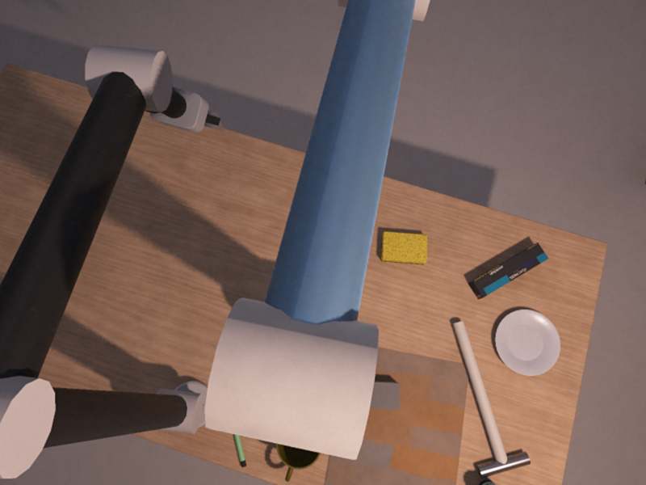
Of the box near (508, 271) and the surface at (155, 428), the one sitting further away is the box near (508, 271).
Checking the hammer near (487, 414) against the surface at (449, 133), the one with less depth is the hammer near (487, 414).
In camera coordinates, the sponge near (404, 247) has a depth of one hundred twelve centimetres.
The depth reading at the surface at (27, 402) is thirty-eight centimetres.
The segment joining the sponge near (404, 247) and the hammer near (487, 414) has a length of forty-one centimetres.
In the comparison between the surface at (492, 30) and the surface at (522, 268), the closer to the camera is the surface at (522, 268).
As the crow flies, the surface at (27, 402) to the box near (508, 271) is ninety-eight centimetres.
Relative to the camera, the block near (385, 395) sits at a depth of one hundred three centimetres.
